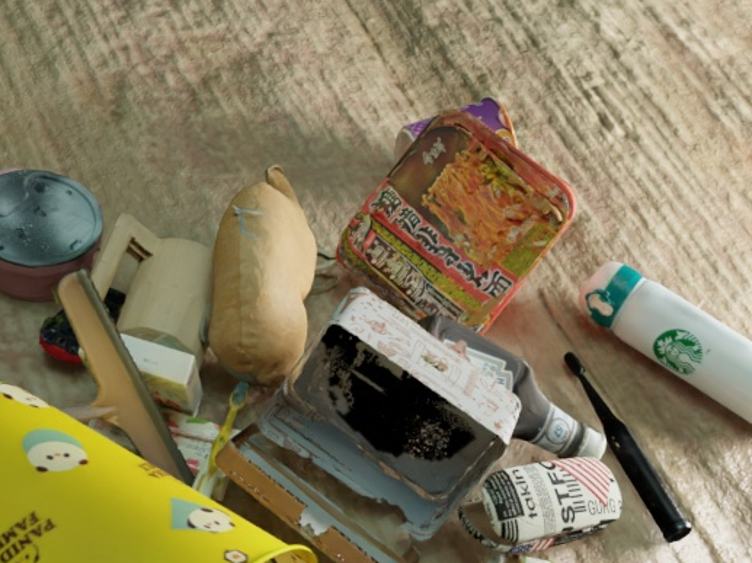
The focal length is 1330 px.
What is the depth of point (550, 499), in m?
1.079
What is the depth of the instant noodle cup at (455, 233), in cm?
125.1
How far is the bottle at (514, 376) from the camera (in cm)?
115.1
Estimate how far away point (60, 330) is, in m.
1.146
